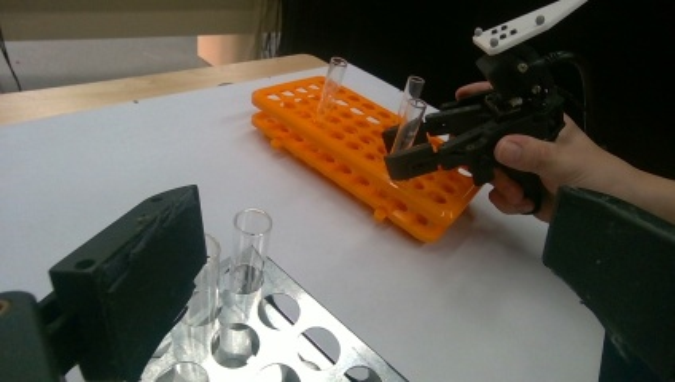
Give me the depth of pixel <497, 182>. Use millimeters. approximately 298 millimeters
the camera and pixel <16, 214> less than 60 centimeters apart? yes
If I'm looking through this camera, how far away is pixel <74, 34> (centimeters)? approximately 127.5 centimeters
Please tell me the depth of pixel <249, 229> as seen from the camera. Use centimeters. approximately 13.5 centimeters
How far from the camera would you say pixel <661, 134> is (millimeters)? approximately 811 millimeters
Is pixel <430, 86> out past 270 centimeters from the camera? no
